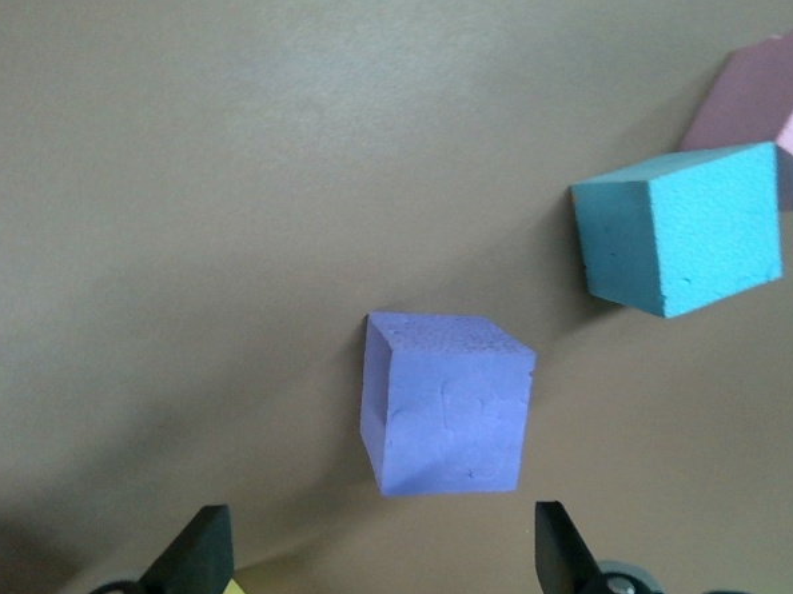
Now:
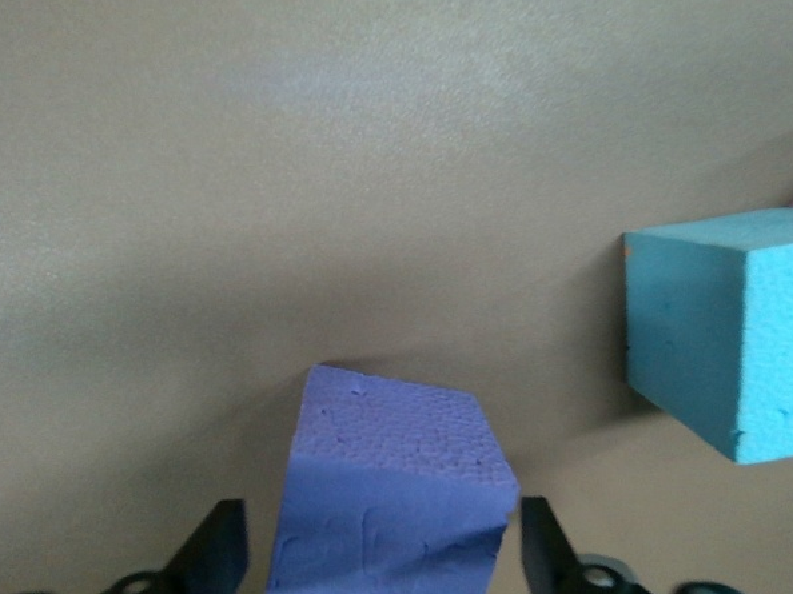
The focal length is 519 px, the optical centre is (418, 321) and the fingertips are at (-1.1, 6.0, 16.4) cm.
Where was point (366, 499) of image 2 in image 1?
[442, 375]
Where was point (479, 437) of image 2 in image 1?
[499, 335]
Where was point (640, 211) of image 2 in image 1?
[578, 169]
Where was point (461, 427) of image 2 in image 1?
[485, 332]
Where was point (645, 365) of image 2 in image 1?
[598, 274]
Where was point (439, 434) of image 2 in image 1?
[474, 336]
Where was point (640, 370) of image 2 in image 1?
[595, 278]
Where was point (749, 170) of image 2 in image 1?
[645, 130]
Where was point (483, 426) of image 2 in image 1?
[499, 331]
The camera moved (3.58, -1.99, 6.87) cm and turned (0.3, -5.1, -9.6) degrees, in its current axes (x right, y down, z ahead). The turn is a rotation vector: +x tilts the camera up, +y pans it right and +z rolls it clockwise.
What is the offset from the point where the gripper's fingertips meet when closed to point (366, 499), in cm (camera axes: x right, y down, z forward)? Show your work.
Same point in image 1: (442, 375)
Lens distortion: small
Corrected for the turn = (442, 375) rotated by (-0.3, 5.1, 9.6) degrees = (479, 385)
Disparity in y = 385 - 499 = -114 px
Pixels from centre = 385 - 321 = 64 px
Depth = (focal length * move down - pixels from centre * move ahead) / disparity = (519 * (-1.99) - 64 * 6.87) / (-114) = (-1032.81 - 439.68) / (-114) = -1472.49 / (-114) = 12.9 cm
Right of the camera = (x - centre x) * depth / focal length = (366 - 418) * 12.9 / 519 = -1.3 cm
Down from the camera = (y - centre y) * depth / focal length = (499 - 321) * 12.9 / 519 = 4.4 cm
Offset = (right, down, depth) - fingertips = (-1.3, 4.4, 12.9) - (-1.1, 6.0, 16.4) = (-0.2, -1.6, -3.5) cm
Between the fingers? no
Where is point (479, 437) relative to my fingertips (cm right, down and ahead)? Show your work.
Same point in image 1: (499, 335)
Lens distortion: small
Corrected for the turn = (499, 335) rotated by (-0.3, 5.1, 9.6) degrees = (543, 355)
Disparity in y = 355 - 437 = -82 px
Pixels from centre = 355 - 321 = 34 px
Depth = (focal length * move down - pixels from centre * move ahead) / disparity = (519 * (-1.99) - 34 * 6.87) / (-82) = (-1032.81 - 233.58) / (-82) = -1266.39 / (-82) = 15.4 cm
Right of the camera = (x - centre x) * depth / focal length = (479 - 418) * 15.4 / 519 = 1.8 cm
Down from the camera = (y - centre y) * depth / focal length = (437 - 321) * 15.4 / 519 = 3.4 cm
Offset = (right, down, depth) - fingertips = (1.8, 3.4, 15.4) - (-1.1, 6.0, 16.4) = (2.9, -2.6, -1.0) cm
Between the fingers? no
